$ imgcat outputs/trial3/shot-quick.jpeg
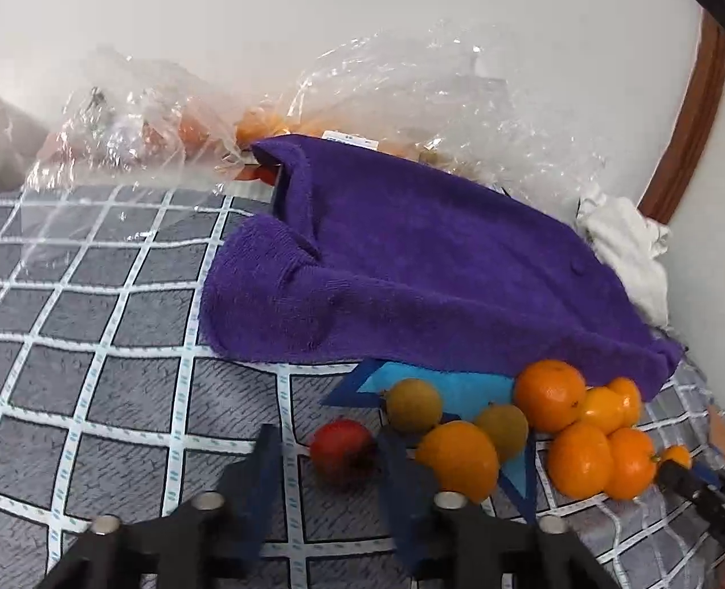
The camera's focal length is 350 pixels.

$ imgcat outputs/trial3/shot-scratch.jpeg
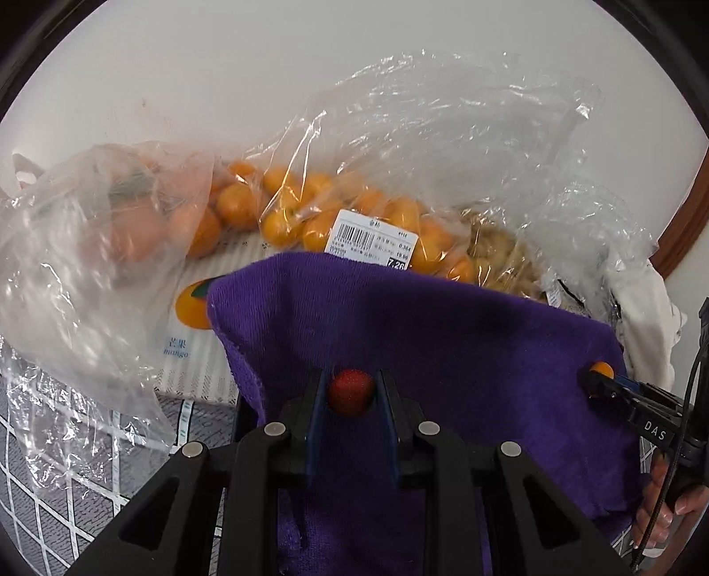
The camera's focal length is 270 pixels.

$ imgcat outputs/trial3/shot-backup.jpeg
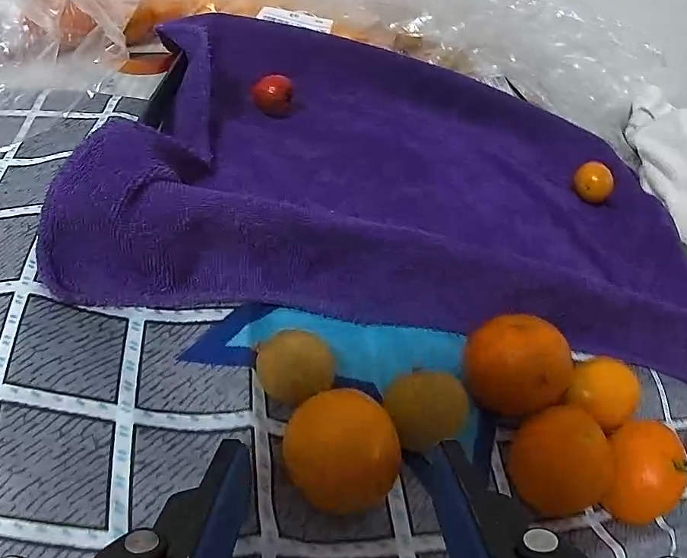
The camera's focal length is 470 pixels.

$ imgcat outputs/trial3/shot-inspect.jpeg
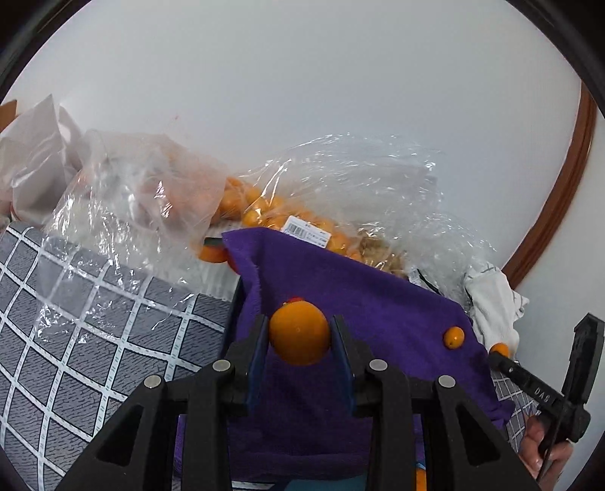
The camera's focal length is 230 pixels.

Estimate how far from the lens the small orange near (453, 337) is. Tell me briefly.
Close to 0.255 metres.
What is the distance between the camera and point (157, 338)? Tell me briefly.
That's 0.139 metres.
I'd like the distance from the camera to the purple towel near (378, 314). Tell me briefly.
0.259 metres.
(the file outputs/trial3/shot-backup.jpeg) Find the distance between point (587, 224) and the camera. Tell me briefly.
Roughly 0.290 metres from the viewpoint.
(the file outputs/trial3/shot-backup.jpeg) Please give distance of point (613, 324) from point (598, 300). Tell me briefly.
Roughly 0.023 metres in a straight line.
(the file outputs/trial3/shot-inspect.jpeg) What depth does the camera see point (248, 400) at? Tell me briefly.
The camera is 0.066 metres from point (248, 400).
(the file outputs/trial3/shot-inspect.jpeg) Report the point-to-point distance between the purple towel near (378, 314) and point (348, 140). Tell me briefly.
It's about 0.224 metres.
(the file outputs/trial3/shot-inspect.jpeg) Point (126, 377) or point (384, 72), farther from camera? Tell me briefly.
It's point (384, 72).
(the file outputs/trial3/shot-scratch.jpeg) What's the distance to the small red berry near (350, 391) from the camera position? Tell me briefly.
0.112 metres.
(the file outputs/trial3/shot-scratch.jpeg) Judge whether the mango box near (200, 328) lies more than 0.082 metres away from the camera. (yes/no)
yes
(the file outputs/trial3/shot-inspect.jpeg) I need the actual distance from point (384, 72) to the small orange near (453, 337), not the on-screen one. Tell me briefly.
~0.395 metres
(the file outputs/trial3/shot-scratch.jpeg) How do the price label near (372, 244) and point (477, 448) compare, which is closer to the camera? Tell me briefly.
That would be point (477, 448).
